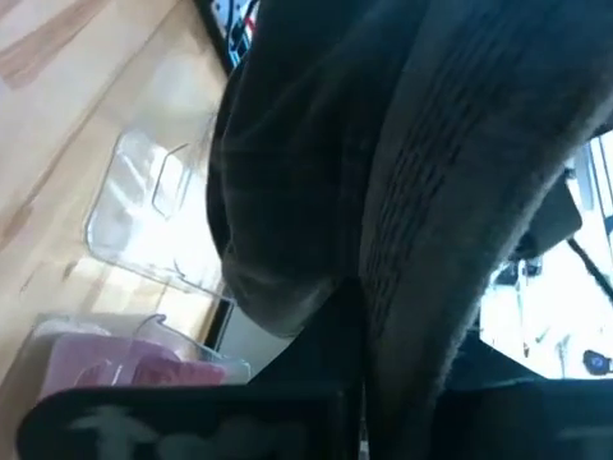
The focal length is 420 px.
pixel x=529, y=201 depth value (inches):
2.5
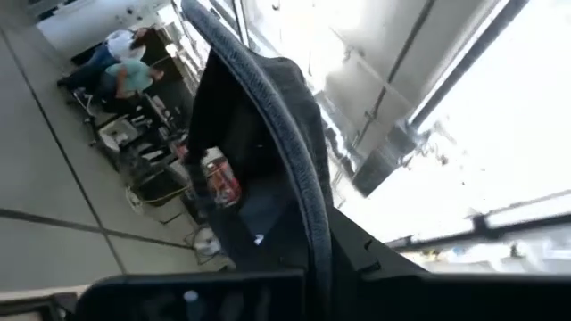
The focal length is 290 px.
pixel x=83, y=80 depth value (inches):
154.6
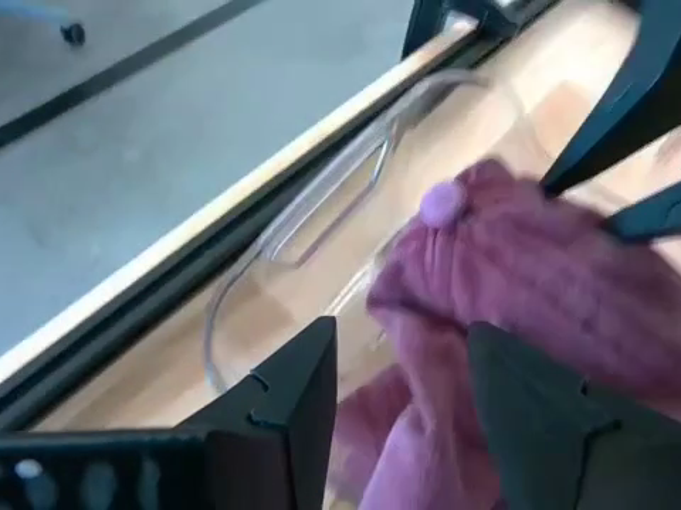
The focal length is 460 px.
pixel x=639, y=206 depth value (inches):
5.3
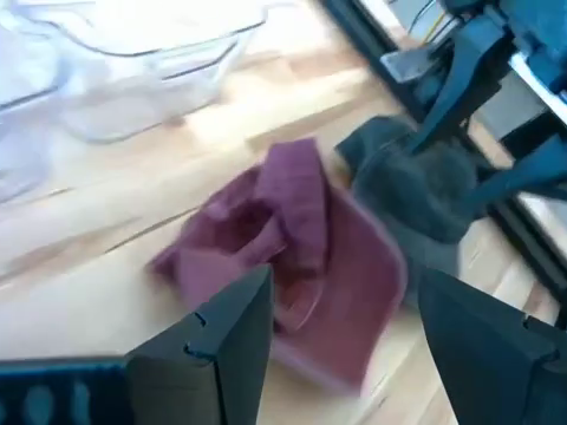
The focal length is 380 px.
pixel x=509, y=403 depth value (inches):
2.5
